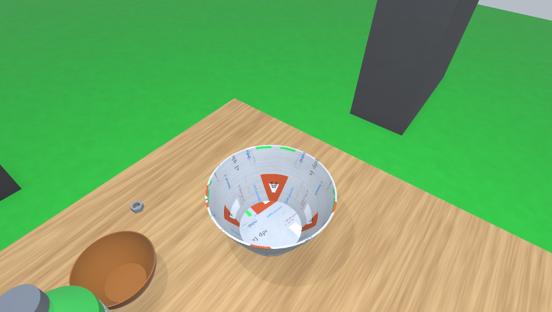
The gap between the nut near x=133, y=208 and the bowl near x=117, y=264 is 0.066 m.
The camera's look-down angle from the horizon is 45 degrees.
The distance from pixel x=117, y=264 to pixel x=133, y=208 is 0.086 m.
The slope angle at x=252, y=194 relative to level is 66 degrees.
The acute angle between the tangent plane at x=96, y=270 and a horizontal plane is 59 degrees.
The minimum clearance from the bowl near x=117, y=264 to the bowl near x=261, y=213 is 0.080 m.
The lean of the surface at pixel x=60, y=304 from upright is 33 degrees.
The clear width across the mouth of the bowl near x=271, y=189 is 0.158 m.
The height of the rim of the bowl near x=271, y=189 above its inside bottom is 0.084 m.
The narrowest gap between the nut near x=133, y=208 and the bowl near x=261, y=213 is 0.134 m.
